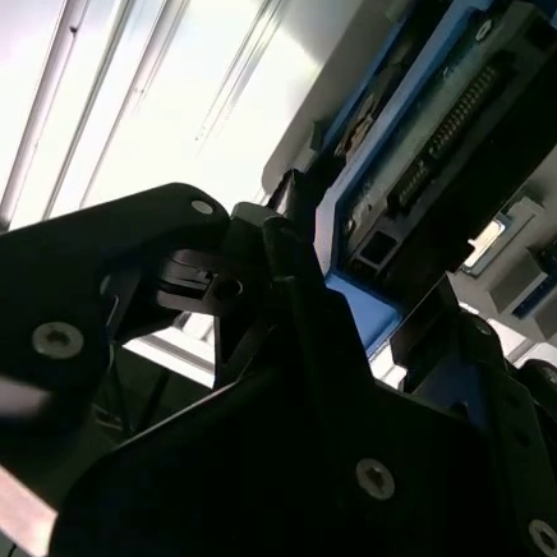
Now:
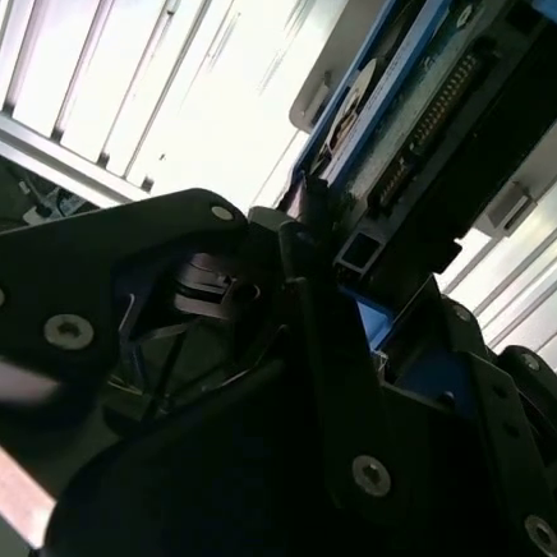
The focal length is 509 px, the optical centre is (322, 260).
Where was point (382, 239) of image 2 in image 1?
moved
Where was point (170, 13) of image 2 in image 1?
[74, 30]
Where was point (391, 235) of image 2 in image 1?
moved
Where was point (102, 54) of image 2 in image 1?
out of view
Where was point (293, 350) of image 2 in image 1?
on the gripper
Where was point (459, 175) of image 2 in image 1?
moved
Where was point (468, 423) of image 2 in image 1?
on the gripper
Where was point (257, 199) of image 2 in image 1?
hidden
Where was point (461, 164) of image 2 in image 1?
moved
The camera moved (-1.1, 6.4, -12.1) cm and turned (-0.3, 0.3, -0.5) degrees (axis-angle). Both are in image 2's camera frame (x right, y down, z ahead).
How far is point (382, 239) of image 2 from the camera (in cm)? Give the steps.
In image 1: it moved, so can't triangulate
Estimated depth ≈ 11.7 cm
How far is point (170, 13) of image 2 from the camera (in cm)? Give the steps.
In image 1: (74, 30)
Lens distortion: small
With the camera's turn undone = (74, 30) rotated by (0.3, -0.3, 0.5) degrees = (72, 24)
Shift in x = 72 - 170 = -98 px
Pixels from centre = 72 - 322 = -250 px
Depth = (focal length × move right - pixels from centre × move ahead) / shift = (509 × (-1.1) - (-250) × (-12.1)) / (-98) = (-559.9 - 3025) / (-98) = -3584.9 / (-98) = 36.6 cm
